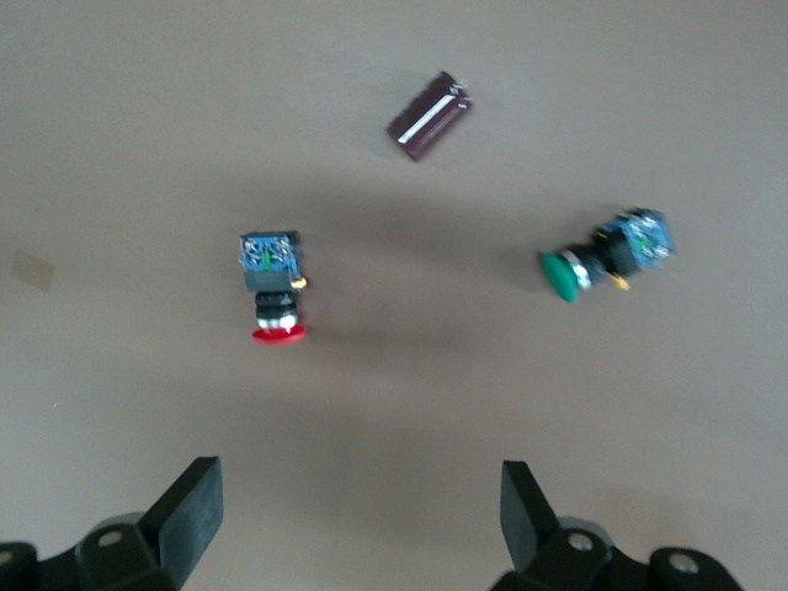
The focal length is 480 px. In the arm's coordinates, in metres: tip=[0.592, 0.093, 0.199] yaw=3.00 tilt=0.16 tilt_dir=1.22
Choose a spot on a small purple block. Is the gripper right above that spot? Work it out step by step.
Small purple block: pixel (445, 101)
Going straight down, the gripper lands at: (388, 304)
Offset right in the image ~ 0.038 m
Offset up in the image ~ 0.139 m
Image right, in the arm's axes = (cos(yaw), sin(yaw)) = (cos(3.00), sin(3.00)) = (-0.990, 0.141)
Image up, in the arm's axes = (-sin(yaw), cos(yaw)) = (-0.141, -0.990)
Move = offset right * image right + offset up * image up = 0.038 * (-0.990, 0.141) + 0.139 * (-0.141, -0.990) = (-0.057, -0.132) m
New position = tip + move = (0.592, 0.093) + (-0.057, -0.132) = (0.535, -0.039) m
Length of the move = sqrt((-0.057)**2 + (-0.132)**2) = 0.144 m
Lined up (within 0.02 m)? 0.144 >= 0.02, so no
